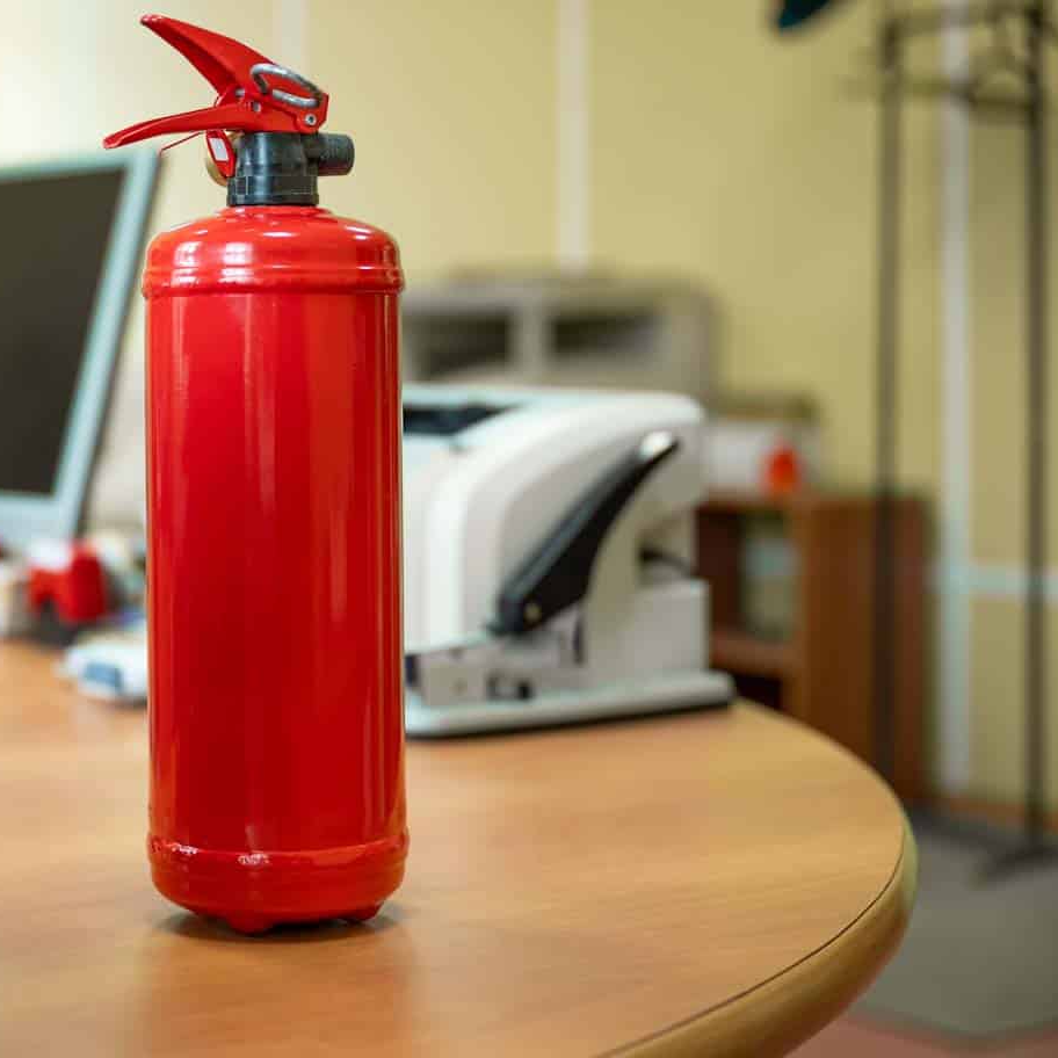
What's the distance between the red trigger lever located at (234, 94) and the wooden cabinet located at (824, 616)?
9ft.
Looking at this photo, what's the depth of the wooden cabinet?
12ft.
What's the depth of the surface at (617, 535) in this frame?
5ft.
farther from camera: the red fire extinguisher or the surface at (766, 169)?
The surface at (766, 169).
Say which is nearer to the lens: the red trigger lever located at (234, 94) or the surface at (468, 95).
The red trigger lever located at (234, 94).
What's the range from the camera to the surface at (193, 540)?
4ft.
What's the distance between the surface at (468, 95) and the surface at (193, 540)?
12ft.
